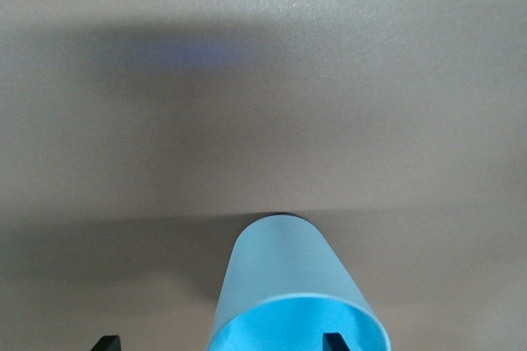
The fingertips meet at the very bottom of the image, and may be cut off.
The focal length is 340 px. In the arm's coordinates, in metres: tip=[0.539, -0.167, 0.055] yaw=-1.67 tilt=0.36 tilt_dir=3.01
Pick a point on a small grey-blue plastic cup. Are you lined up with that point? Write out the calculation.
Small grey-blue plastic cup: pixel (290, 292)
Going straight down, the gripper lands at: (223, 338)
Gap right in the picture ~ 0.028 m
Gap up in the picture ~ 0.040 m
Picture right, in the arm's axes = (cos(yaw), sin(yaw)) = (cos(-1.67), sin(-1.67)) = (-0.099, -0.995)
Picture up, in the arm's axes = (-sin(yaw), cos(yaw)) = (0.995, -0.099)
Move = gap right * picture right + gap up * picture up = 0.028 * (-0.099, -0.995) + 0.040 * (0.995, -0.099) = (0.037, -0.032) m
Goal = tip + move = (0.539, -0.167) + (0.037, -0.032) = (0.576, -0.199) m
Distance to move = sqrt(0.037**2 + (-0.032)**2) = 0.049 m
Lined up (within 0.02 m)? 0.049 >= 0.02, so no
